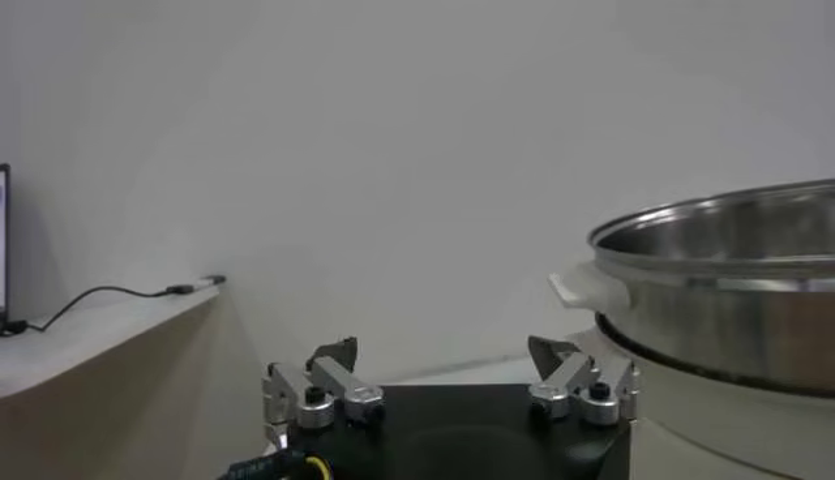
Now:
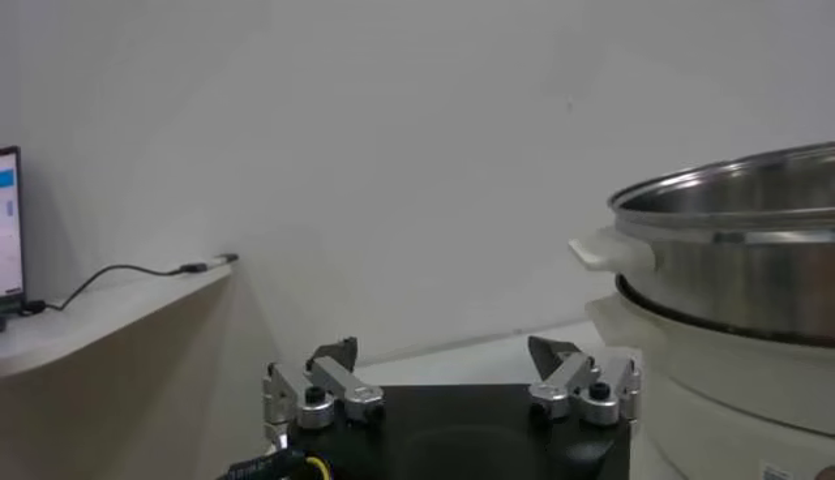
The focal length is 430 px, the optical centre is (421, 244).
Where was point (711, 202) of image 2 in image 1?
[689, 237]
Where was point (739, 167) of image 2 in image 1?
[713, 204]
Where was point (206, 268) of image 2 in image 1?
[193, 289]
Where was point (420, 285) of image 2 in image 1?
[407, 309]
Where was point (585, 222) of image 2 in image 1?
[570, 250]
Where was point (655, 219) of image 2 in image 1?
[631, 260]
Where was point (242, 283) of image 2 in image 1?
[229, 304]
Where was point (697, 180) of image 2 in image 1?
[674, 216]
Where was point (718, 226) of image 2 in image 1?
[690, 270]
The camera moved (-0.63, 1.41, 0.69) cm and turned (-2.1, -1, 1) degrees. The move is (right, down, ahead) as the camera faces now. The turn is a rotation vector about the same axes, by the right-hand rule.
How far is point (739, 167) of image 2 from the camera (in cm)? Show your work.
Same point in image 1: (713, 204)
Lens distortion: small
Corrected for the turn = (713, 204) rotated by (2.1, 1, -1) degrees = (725, 182)
Shift in y = 182 − 167 = 15 px
Pixels from centre = 182 − 244 = -62 px
Depth = (focal length × move down − pixels from centre × move ahead) / shift = (430 × 1.41 − (-62) × 0.69) / 15 = (606.3 − (-42.78)) / 15 = 649.08 / 15 = 43.3 cm
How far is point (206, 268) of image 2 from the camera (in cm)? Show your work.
Same point in image 1: (193, 289)
Lens distortion: small
Corrected for the turn = (193, 289) rotated by (2.1, 1, -1) degrees = (204, 277)
Shift in y = 277 − 268 = 9 px, too small to triangulate
Depth ≈ 61.8 cm
